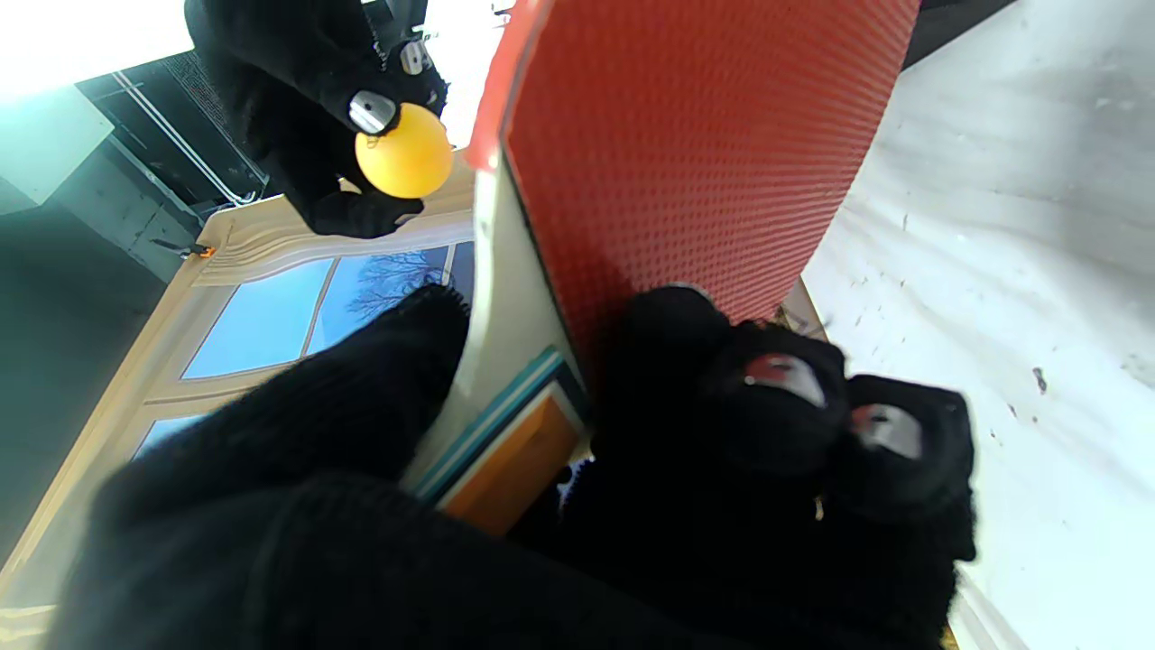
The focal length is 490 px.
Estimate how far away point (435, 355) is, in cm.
7.8
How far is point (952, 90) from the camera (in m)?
0.26
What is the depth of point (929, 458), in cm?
7.0
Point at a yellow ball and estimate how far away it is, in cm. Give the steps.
Position in the image: (407, 156)
Edges: (370, 180), (444, 128)
Size in the image = √((444 - 370)² + (180 - 128)²) = 90 px
Physical size ≈ 4.1 cm
Depth = focal length × physical size / size in the image = 490 × 4.1 / 90 = 22.3 cm
